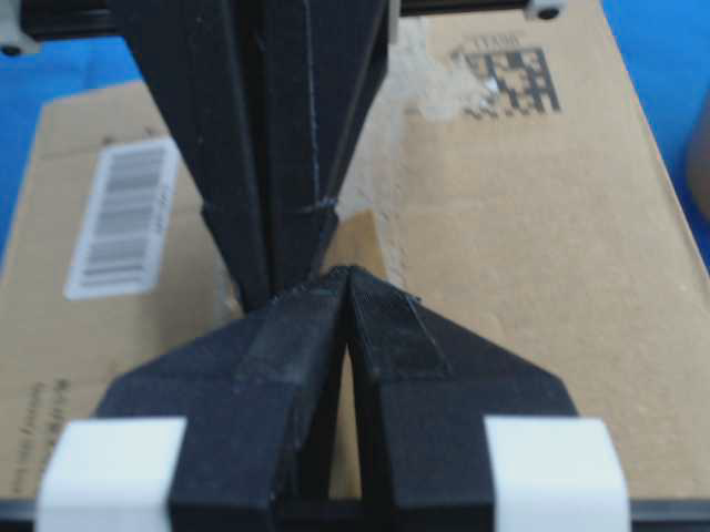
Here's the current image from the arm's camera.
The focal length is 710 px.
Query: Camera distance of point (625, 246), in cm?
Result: About 20 centimetres.
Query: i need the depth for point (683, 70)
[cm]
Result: About 36 centimetres.
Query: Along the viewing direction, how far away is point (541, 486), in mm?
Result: About 62 millimetres.
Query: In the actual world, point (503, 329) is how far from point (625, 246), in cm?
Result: About 4 centimetres.
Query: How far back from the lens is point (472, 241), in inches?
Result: About 8 inches.
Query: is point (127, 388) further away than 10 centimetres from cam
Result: No.
